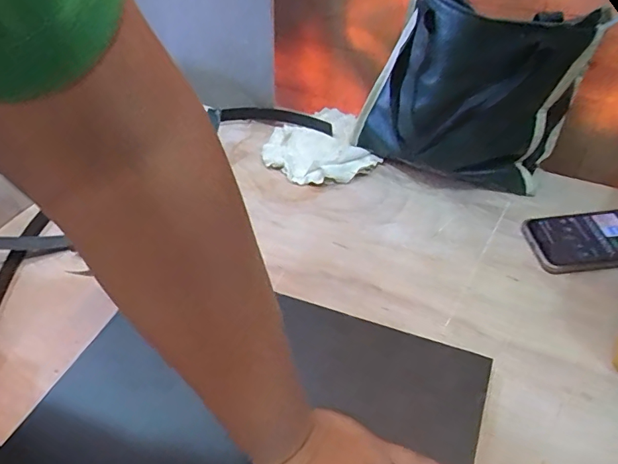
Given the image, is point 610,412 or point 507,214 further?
point 507,214

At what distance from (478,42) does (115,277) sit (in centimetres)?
45.0

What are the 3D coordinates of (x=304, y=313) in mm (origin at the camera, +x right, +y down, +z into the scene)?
(-5, 83, 481)

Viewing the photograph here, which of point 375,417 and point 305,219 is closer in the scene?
point 375,417

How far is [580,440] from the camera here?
1.273 ft

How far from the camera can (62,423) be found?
0.42 m

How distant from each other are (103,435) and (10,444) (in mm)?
78

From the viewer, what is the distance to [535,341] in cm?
45.9

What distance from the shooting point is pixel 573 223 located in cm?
55.0

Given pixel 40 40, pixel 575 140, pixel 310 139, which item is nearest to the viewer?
pixel 40 40

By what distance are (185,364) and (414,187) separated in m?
0.45

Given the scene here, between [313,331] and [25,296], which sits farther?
[25,296]

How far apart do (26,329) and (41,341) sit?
0.03m

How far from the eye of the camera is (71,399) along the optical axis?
437 mm

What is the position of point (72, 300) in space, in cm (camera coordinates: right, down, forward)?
(-27.4, 7.9, 55.0)

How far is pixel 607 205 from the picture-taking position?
573 millimetres

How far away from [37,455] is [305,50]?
0.73 m

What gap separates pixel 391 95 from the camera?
2.039 ft

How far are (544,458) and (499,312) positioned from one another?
146 mm

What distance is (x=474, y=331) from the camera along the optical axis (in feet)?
1.56

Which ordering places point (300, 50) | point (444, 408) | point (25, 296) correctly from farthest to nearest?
point (300, 50) > point (25, 296) > point (444, 408)

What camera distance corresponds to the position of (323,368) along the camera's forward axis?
1.421 feet

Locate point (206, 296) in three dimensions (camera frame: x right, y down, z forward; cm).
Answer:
(-5.3, 3.3, 24.4)
